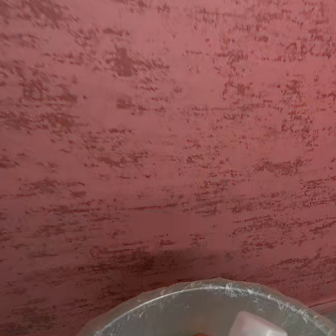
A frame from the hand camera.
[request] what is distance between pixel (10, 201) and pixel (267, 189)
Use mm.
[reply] 281
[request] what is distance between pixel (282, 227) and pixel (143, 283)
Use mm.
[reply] 208
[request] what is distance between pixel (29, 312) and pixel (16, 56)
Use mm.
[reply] 302
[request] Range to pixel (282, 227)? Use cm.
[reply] 49.2
